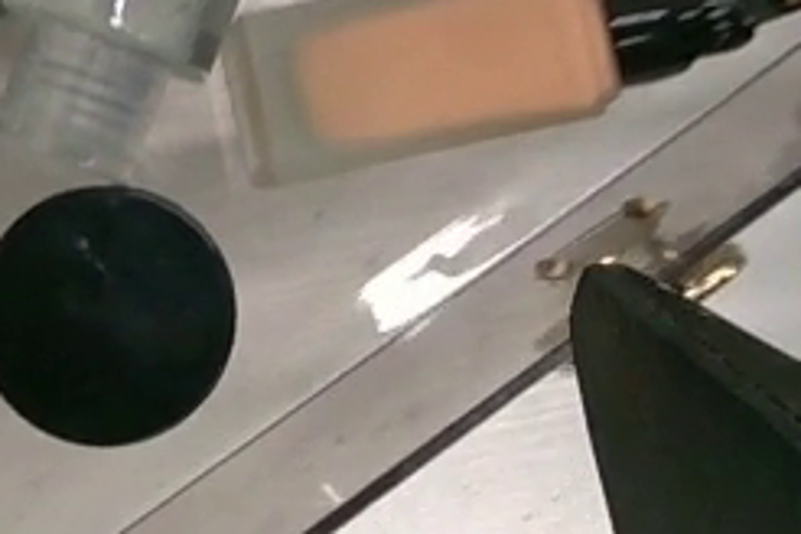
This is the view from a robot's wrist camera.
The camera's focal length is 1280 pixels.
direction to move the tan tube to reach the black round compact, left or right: left
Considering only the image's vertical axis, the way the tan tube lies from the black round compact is up.
